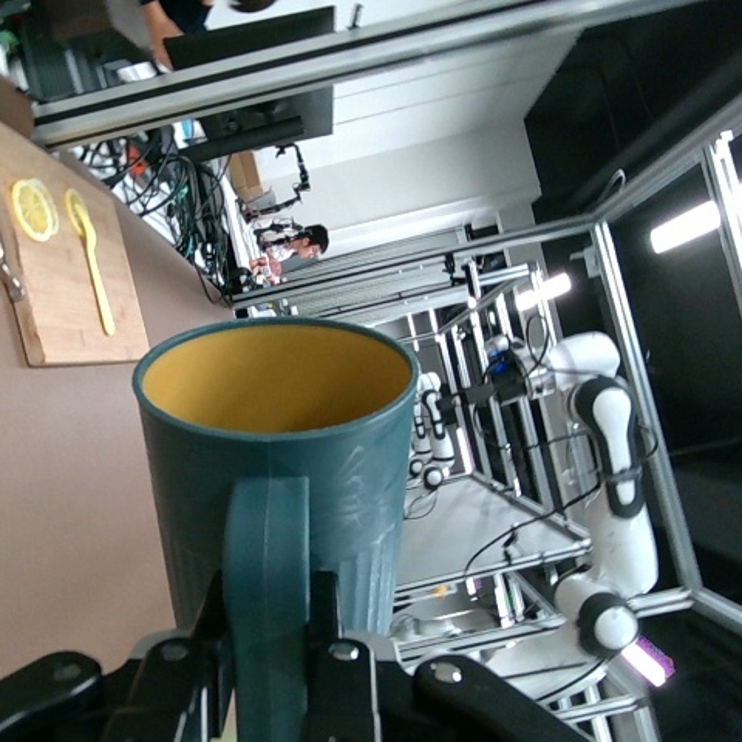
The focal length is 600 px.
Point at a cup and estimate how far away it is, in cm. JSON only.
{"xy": [277, 418], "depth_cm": 20.0}
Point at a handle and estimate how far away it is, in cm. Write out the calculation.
Position in the image: (266, 537)
Edge pixels: (226, 609), (308, 609)
Size in the image = 308 - 226 = 82 px
Actual size ≈ 1.7 cm
Distance from the camera = focal length * actual size / size in the image = 600 * 1.7 / 82 = 12.4 cm
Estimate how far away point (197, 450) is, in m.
0.131
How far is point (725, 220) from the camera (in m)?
1.208
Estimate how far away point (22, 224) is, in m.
0.559
